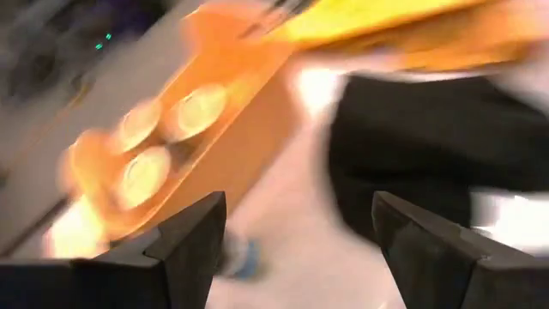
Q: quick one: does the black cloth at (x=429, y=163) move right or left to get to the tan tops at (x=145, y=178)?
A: Left
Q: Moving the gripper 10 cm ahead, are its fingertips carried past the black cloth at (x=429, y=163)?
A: No
